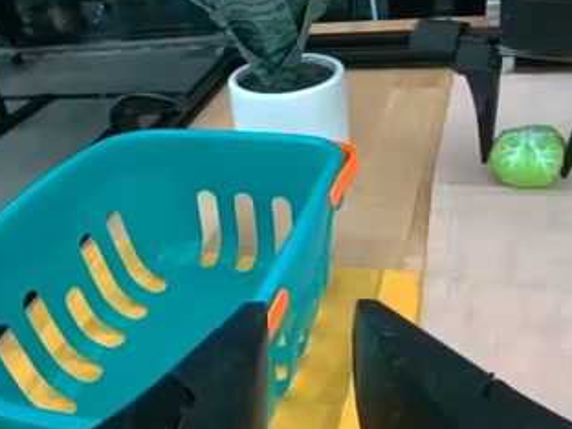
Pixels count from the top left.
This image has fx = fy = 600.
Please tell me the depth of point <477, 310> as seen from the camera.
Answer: 34.1 cm.
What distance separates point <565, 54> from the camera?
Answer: 38.8 cm.
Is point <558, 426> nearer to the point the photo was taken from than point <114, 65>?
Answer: Yes.
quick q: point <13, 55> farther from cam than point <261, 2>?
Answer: Yes.
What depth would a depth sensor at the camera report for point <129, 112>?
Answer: 59.7 cm.
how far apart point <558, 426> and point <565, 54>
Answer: 37.9 cm.
